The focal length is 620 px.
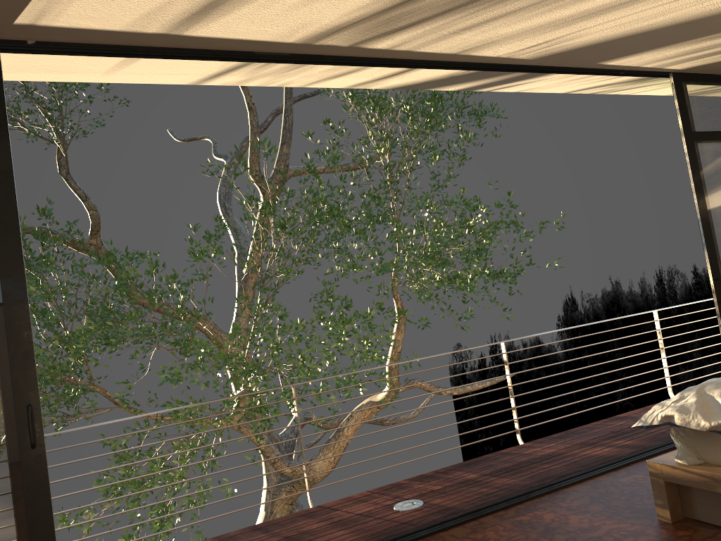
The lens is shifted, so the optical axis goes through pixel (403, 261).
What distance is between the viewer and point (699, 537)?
8.54 ft

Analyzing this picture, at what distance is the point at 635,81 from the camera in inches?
183

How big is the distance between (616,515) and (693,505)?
0.36 m

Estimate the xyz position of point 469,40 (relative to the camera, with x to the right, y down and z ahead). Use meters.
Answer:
(0.33, -1.12, 3.17)

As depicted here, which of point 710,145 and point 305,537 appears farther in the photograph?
point 710,145

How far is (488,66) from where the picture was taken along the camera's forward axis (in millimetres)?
3714

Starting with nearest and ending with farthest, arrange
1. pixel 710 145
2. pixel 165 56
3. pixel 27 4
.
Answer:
1. pixel 27 4
2. pixel 165 56
3. pixel 710 145

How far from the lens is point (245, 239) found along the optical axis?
510 inches

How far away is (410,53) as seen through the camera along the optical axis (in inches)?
130

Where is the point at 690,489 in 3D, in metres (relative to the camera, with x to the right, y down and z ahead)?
(1.28, 1.02, 2.78)

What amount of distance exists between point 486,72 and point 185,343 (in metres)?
5.15

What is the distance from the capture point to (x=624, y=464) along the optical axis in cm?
371

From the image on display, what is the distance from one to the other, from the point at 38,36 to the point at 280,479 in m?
10.2

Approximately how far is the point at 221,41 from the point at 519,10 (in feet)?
4.44

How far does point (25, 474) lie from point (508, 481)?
2.54m

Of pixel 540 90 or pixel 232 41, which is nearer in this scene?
pixel 232 41

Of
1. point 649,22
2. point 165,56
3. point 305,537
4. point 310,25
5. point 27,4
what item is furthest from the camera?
point 305,537

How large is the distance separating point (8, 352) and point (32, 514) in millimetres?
631

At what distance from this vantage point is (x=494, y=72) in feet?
12.9

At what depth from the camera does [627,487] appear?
3.35m

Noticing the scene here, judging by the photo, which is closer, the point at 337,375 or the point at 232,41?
the point at 232,41

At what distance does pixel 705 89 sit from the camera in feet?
14.9

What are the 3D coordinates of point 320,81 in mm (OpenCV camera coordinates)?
(-513, -1109, 3841)
